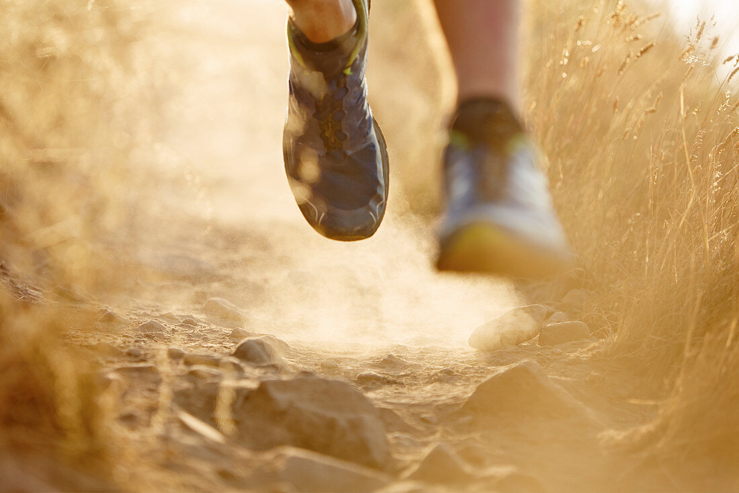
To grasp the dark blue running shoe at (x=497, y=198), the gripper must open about 9.7 cm.
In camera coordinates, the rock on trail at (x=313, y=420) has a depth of 71.7 cm.
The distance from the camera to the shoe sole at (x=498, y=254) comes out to 74.6 cm.
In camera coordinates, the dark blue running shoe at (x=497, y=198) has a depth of 78.2 cm.
